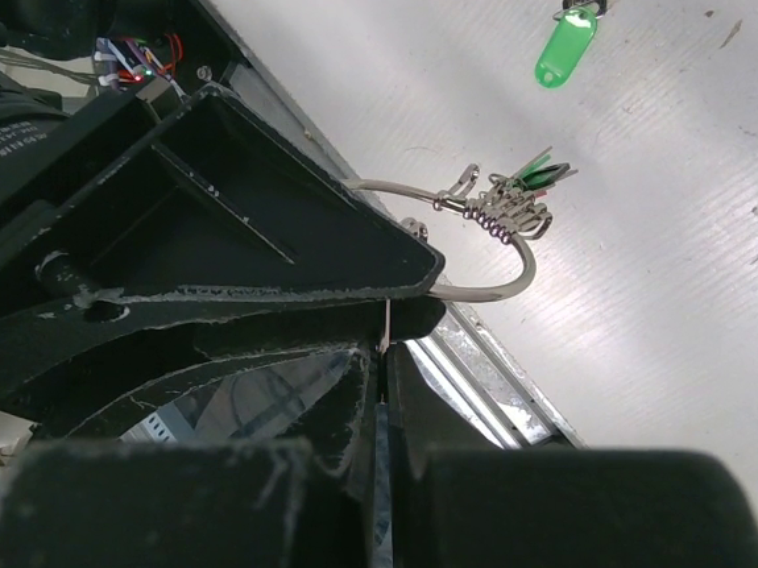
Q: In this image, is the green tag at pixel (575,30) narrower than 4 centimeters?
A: yes
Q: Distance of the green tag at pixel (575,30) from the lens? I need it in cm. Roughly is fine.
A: 31 centimeters
